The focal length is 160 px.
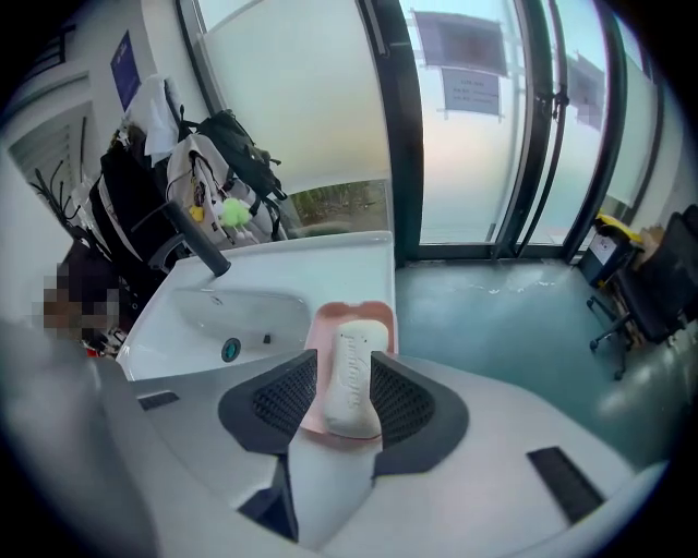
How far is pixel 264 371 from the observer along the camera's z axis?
73 mm

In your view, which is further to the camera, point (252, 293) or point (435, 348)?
point (435, 348)

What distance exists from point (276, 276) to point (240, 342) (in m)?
0.216

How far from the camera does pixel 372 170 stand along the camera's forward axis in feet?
2.743

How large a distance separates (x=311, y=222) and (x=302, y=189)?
1.085 ft

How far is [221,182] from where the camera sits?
42.6 cm

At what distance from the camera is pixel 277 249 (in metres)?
0.297

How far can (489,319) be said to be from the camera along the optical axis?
32.71 inches

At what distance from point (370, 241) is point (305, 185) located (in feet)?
2.982

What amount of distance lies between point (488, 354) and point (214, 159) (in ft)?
5.038

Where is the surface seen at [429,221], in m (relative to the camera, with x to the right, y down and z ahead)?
(0.550, -0.361, 1.018)

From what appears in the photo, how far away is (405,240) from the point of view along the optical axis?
108.6 cm

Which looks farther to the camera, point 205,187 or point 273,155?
point 273,155

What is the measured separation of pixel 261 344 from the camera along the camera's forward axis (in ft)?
1.011

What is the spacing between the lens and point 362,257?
0.236 metres

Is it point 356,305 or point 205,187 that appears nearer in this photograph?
point 356,305

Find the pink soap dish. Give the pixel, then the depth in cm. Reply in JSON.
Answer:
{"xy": [328, 319], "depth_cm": 16.9}

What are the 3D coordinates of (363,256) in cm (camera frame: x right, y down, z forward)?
(2.3, -2.7, 23.6)
